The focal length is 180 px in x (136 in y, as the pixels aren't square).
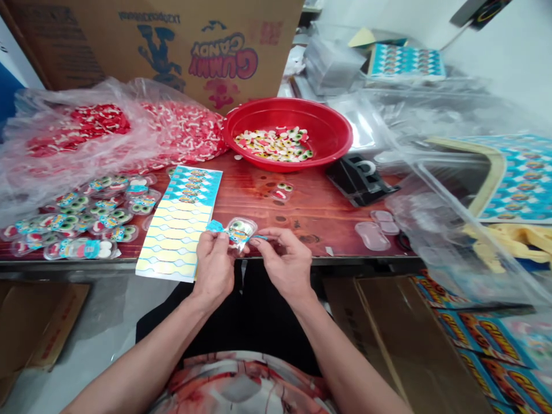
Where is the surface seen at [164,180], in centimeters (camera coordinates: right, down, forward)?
(-27.5, -8.9, 40.0)

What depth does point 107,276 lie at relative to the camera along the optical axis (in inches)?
25.71

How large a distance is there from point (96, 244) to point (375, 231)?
0.570m

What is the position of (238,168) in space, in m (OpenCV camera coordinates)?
(-0.103, -0.137, 0.483)

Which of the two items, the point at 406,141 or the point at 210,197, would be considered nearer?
the point at 210,197

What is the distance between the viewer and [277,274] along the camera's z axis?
0.250 meters

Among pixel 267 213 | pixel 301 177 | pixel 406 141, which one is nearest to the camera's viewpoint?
pixel 267 213

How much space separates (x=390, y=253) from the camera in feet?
1.477

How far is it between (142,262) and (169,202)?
6.35 inches

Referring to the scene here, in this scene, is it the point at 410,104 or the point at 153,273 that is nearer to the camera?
the point at 153,273

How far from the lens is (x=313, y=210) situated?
1.522ft

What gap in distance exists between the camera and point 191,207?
35.2 centimetres

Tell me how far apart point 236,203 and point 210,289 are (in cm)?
25.4

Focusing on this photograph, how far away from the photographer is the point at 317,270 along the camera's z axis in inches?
37.18

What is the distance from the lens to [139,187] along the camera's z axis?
0.327 meters

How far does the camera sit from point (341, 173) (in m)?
0.489

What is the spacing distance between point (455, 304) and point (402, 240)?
0.600ft

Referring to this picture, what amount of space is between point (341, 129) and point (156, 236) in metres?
0.539

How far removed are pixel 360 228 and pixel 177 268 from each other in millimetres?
401

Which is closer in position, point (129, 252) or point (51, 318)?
point (129, 252)

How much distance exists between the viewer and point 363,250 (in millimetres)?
436

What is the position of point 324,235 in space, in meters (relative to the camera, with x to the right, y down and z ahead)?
(0.097, 0.082, 0.430)

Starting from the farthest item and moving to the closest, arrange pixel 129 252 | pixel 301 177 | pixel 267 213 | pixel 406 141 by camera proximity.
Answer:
1. pixel 406 141
2. pixel 301 177
3. pixel 267 213
4. pixel 129 252
